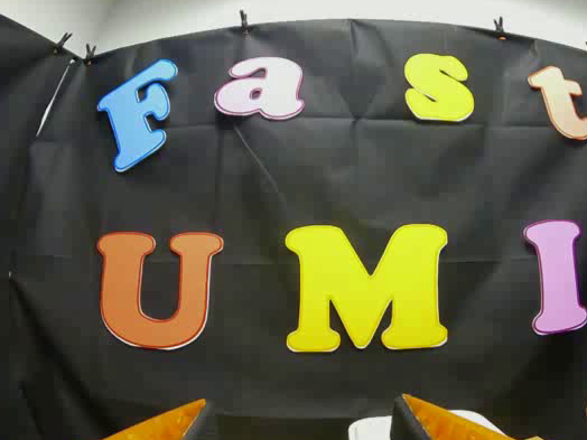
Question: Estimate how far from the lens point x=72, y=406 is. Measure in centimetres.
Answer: 61.3

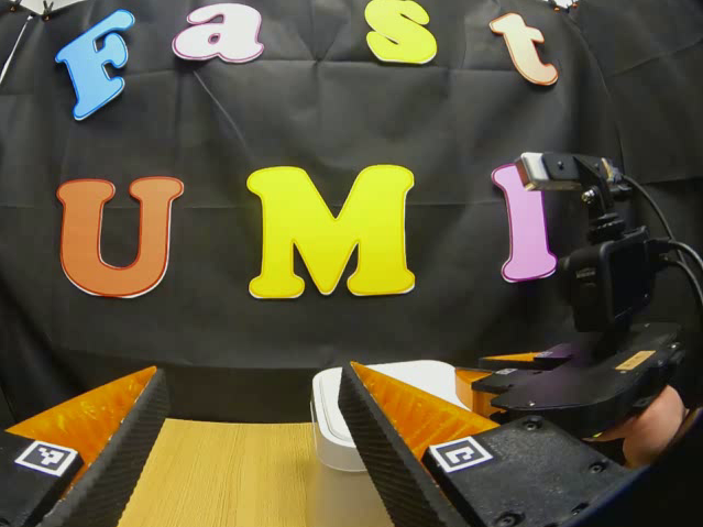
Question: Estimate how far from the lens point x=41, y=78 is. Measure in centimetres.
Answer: 48.5

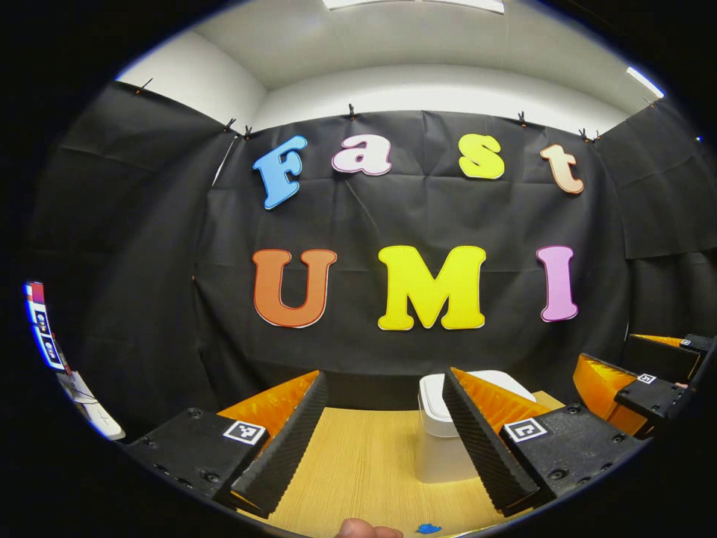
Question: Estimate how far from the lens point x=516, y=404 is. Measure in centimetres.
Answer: 7.4

